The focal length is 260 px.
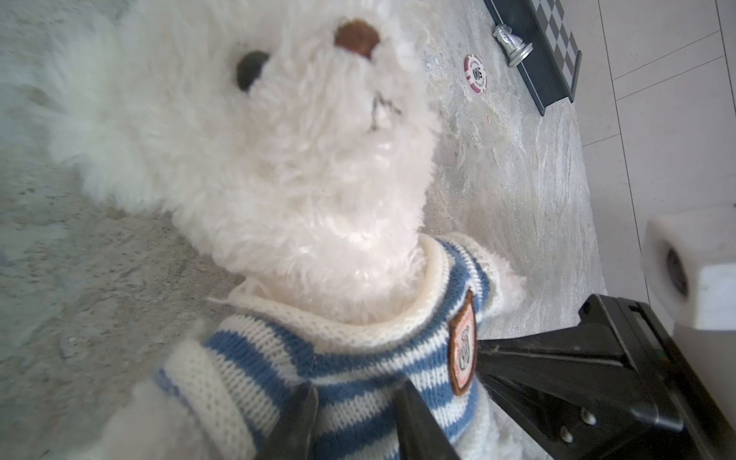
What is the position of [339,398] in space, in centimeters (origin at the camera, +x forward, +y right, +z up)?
(8.5, -0.5, -4.7)

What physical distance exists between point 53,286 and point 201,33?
0.352 feet

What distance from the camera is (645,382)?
0.116 meters

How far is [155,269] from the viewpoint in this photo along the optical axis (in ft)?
0.392

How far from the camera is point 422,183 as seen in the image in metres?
0.092

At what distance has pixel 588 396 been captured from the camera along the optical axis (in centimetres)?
11.8

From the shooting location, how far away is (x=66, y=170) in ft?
0.348

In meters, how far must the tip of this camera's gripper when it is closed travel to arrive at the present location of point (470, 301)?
0.059

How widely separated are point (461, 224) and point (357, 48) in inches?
8.43

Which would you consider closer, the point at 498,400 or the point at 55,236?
the point at 55,236

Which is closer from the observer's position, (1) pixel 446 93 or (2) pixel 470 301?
(2) pixel 470 301

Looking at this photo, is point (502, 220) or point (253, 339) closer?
point (253, 339)

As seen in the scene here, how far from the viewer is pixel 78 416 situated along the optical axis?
0.333 feet

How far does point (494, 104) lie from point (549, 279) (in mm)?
234

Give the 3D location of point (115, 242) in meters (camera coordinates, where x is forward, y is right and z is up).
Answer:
(0.113, -0.105, 0.001)

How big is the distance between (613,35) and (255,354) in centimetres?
77.4

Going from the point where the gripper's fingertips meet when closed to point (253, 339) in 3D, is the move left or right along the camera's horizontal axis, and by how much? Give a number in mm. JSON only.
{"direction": "left", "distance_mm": 32}

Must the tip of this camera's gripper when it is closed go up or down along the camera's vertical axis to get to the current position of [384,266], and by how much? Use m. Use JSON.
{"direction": "up", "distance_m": 0.043}

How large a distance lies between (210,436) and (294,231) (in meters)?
0.058

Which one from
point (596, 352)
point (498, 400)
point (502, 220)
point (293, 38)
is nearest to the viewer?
point (293, 38)

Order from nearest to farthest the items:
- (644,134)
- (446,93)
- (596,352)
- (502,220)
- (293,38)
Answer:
(293,38)
(596,352)
(446,93)
(502,220)
(644,134)

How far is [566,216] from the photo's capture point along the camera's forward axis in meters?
0.416

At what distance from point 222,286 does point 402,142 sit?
4.39 inches

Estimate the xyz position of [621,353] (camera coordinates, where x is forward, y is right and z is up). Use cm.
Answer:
(12.7, 13.3, -5.0)

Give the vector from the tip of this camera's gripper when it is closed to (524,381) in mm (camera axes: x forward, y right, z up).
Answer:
(44, 92, -18)

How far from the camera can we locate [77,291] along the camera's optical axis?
4.14 inches

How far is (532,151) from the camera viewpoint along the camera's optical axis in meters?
0.367
